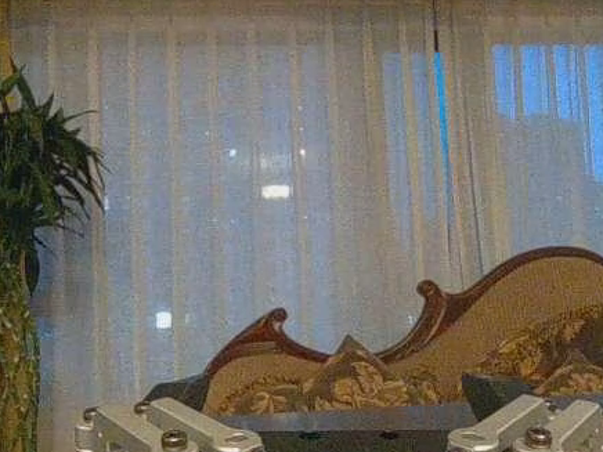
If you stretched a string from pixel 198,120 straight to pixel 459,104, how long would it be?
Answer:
1.32 meters
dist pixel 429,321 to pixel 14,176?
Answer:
1.53 meters
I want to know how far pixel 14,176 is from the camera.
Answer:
1.82 meters
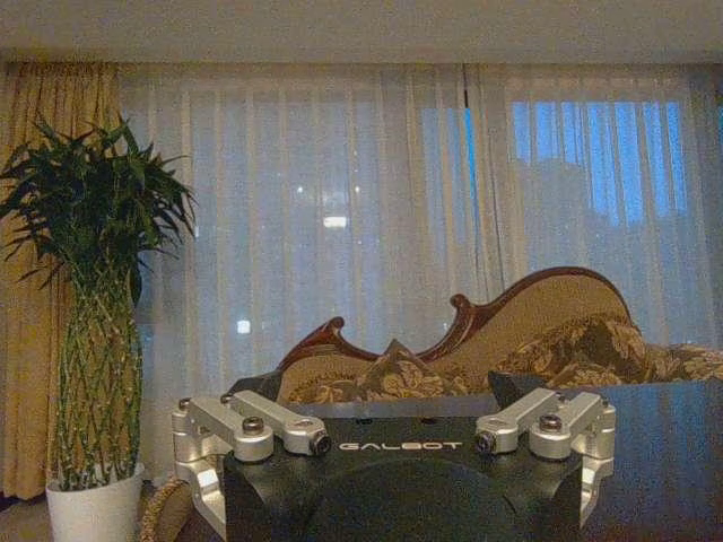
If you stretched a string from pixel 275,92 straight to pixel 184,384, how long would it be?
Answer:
1.79 meters
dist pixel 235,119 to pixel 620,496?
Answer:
2.71 meters
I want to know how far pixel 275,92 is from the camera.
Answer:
2.66 meters
